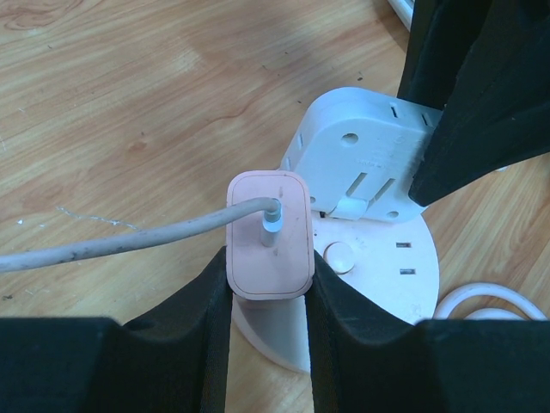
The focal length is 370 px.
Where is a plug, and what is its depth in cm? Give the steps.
Pixel: (269, 240)
Edge pixels: (270, 171), (270, 298)
Apparent span = 298 - 171 = 127 px
Actual span ≈ 4.1 cm
Distance from the camera = focal length × actual span / apparent span = 370 × 4.1 / 127 = 11.9 cm
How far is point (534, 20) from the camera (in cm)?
7.9
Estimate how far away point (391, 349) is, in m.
0.04
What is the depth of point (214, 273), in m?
0.11
